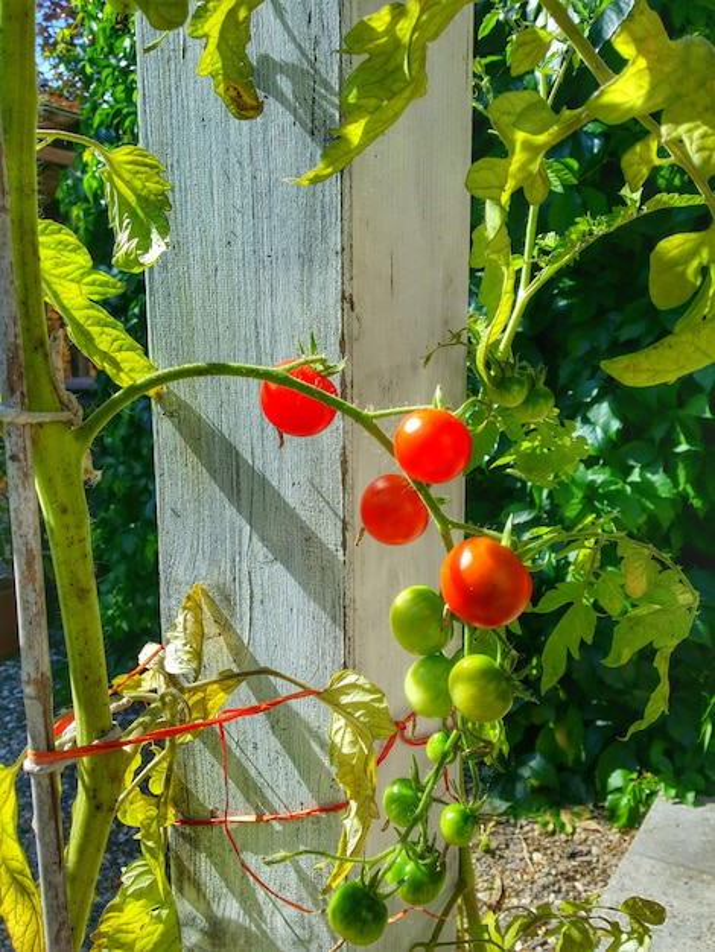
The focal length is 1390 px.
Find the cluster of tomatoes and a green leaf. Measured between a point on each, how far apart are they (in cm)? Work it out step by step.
Cluster of tomatoes: at (420, 634), depth ≈ 45.3 cm
Green leaf: at (355, 756), depth ≈ 46.6 cm
Difference across the image ≈ 4.7 cm
Depth difference = 46.6 − 45.3 = 1.3 cm
Straight-line distance = √(difference across the image² + depth difference²) = √(4.7² + 1.3²) = 4.9 cm
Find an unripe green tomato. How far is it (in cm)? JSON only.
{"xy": [429, 686], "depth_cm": 46.2}
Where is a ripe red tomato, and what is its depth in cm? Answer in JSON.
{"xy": [484, 583], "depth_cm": 41.1}
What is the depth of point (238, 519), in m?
0.520
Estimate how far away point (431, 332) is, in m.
0.547
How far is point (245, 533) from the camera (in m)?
0.519
